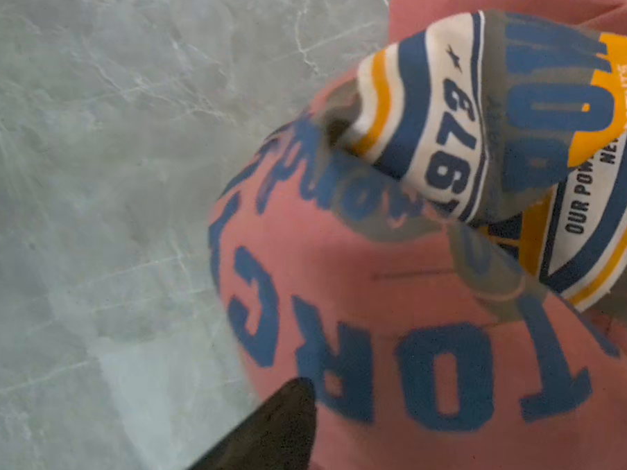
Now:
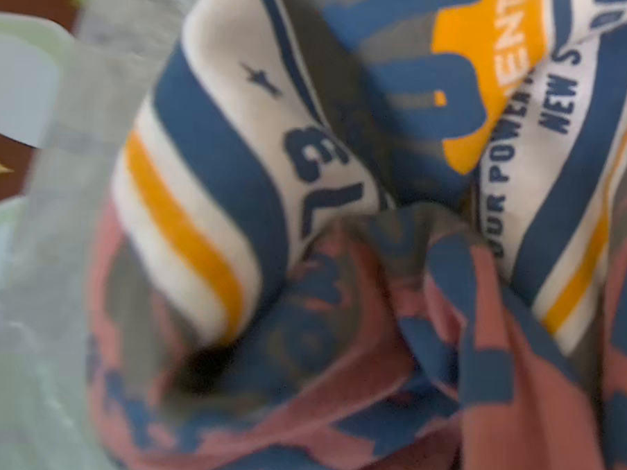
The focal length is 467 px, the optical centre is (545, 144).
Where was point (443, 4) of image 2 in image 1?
moved
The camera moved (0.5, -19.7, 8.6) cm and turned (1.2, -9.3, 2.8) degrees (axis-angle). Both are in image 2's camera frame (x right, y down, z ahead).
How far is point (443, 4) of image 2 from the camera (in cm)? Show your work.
In image 1: it moved, so can't triangulate
Depth by eye ≈ 7.5 cm
